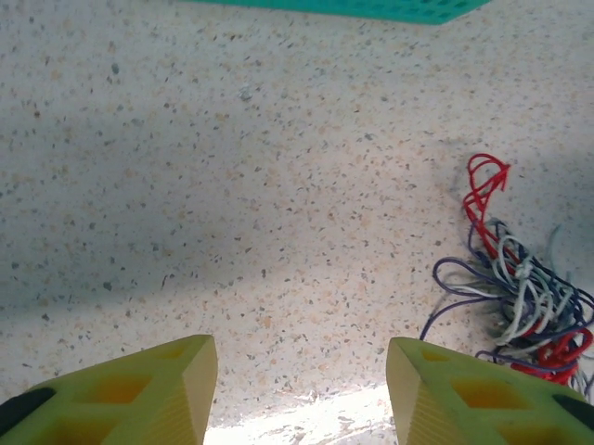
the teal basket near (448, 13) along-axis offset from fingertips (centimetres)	16.9
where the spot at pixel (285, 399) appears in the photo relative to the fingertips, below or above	below
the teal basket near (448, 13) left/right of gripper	right
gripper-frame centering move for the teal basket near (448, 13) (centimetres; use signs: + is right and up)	8.2, 8.6
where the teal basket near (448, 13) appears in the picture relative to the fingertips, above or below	above
